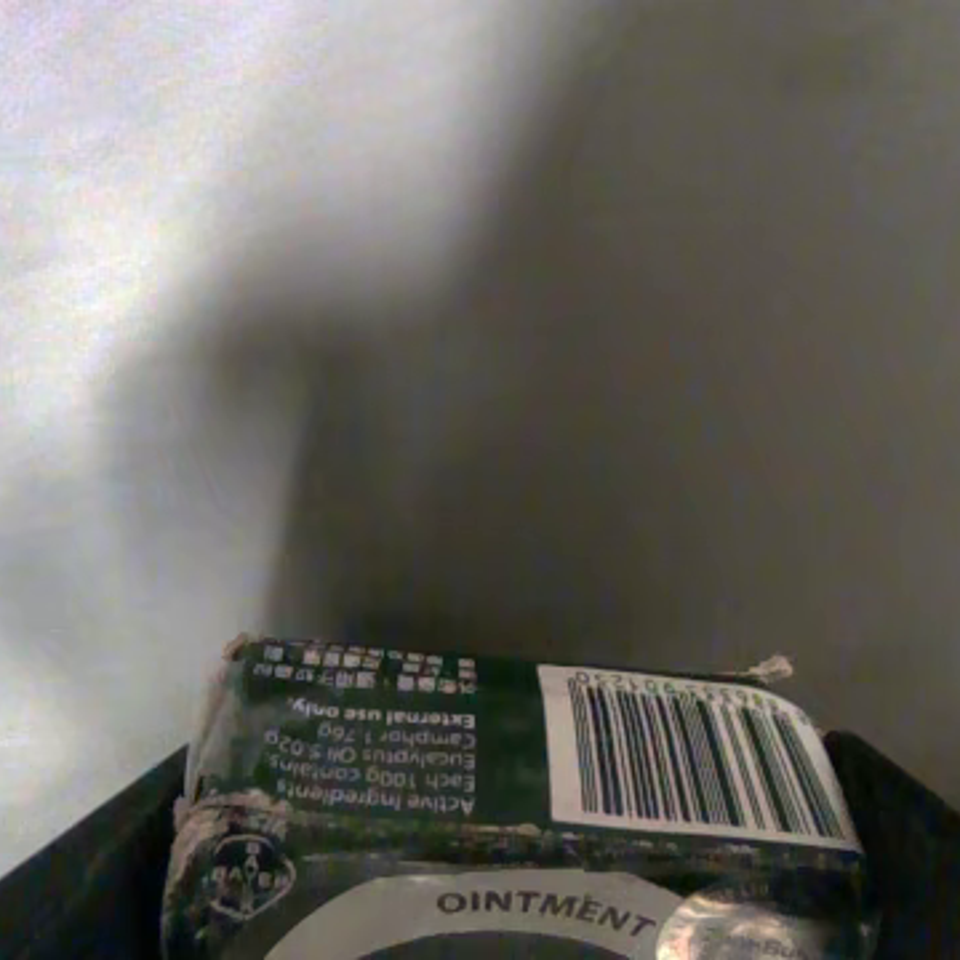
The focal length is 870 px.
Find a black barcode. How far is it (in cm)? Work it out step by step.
Location: (692, 756)
Opposite edges: (551, 743), (827, 770)
Size in the image = √((827 − 551)² + (770 − 743)²) = 277 px
True size ≈ 2.4 cm
Depth = focal length × true size ÷ size in the image = 870 × 2.4 ÷ 277 = 7.5 cm
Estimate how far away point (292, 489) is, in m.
0.096
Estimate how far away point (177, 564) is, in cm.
9.7
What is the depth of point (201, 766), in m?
0.067
